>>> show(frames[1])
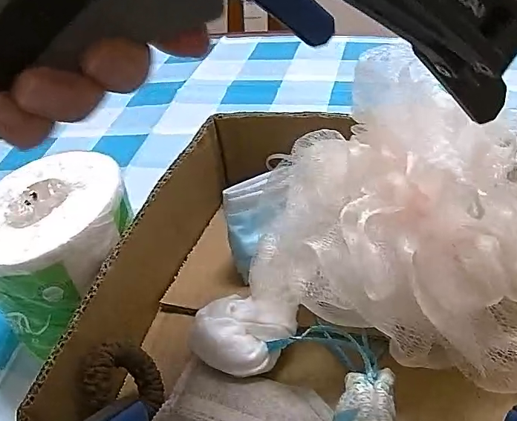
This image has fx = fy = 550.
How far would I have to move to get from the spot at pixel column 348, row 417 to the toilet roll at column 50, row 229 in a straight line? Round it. Best guess: 18 cm.
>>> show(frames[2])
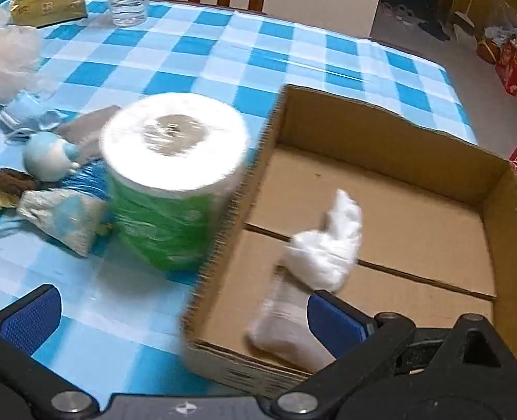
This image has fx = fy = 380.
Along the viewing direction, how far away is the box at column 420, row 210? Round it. Roughly 36 cm.
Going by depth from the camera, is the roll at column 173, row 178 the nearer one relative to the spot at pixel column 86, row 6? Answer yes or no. Yes
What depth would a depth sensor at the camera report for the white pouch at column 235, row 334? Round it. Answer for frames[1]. It's roughly 27 cm from the lens.
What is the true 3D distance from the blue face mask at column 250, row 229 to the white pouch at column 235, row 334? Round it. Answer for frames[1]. ~7 cm
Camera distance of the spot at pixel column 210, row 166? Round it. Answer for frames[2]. About 23 cm from the camera.
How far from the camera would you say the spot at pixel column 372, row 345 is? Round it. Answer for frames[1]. I'd say 27 cm.
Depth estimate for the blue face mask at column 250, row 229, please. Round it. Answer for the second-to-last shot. About 32 cm from the camera.
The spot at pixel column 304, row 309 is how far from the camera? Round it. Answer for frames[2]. Approximately 26 cm.
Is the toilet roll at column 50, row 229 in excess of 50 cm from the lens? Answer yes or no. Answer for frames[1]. No
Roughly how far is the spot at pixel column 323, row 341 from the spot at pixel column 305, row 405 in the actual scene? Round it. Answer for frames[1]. Estimated: 3 cm.
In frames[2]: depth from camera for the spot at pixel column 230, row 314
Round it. Its depth is about 26 cm.
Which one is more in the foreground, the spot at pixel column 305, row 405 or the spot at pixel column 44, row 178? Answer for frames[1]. The nearer one is the spot at pixel column 305, row 405.
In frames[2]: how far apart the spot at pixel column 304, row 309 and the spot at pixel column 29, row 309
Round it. Somewhere around 20 cm.
